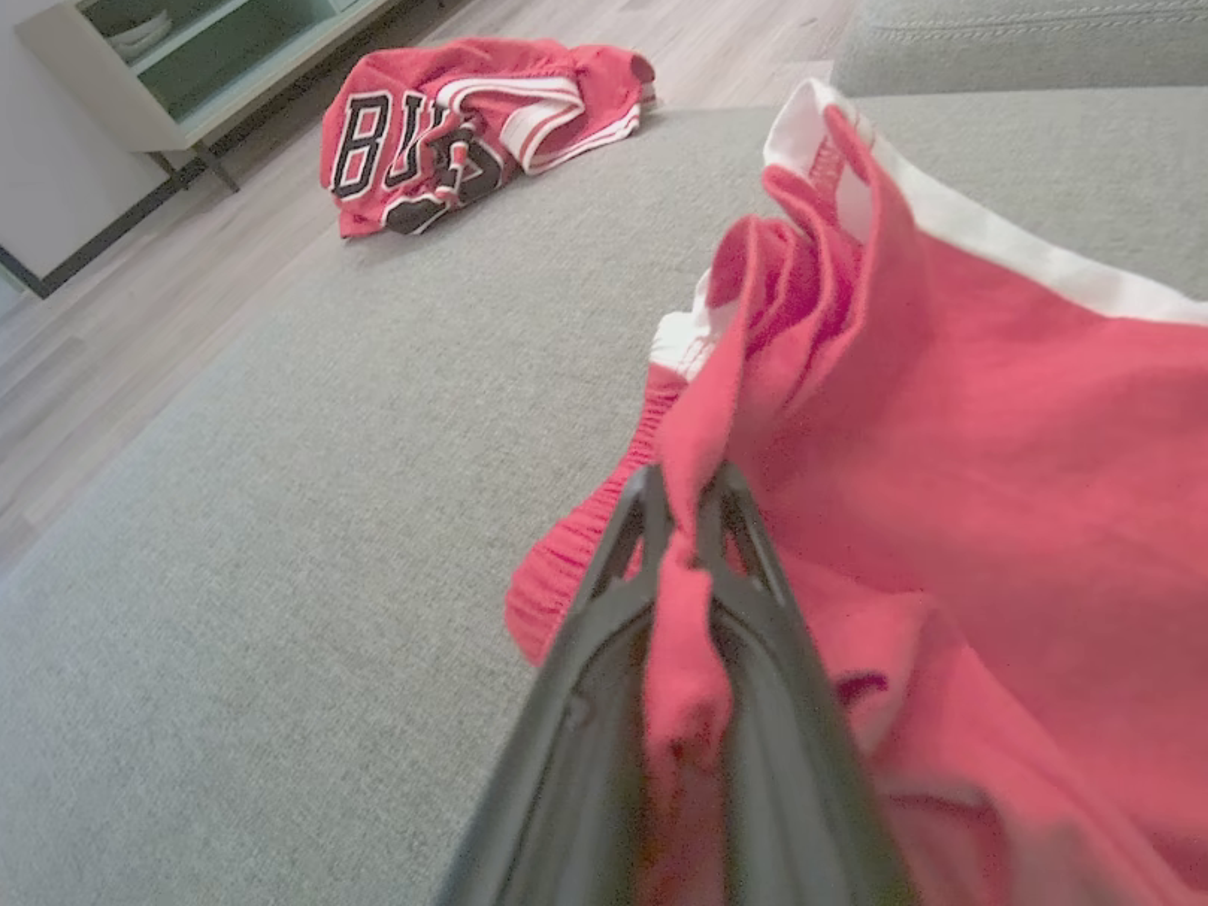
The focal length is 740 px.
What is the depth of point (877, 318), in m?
0.141
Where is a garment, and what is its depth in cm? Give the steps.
Position in the image: (478, 109)
Edges: (322, 152), (643, 107)
Apparent span = sqrt((643 - 322)^2 + (152 - 107)^2) = 324 px
Actual span ≈ 18.4 cm
Depth = focal length * actual span / apparent span = 740 * 18.4 / 324 = 42.0 cm
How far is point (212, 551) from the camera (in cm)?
30.1
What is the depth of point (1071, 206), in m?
0.242
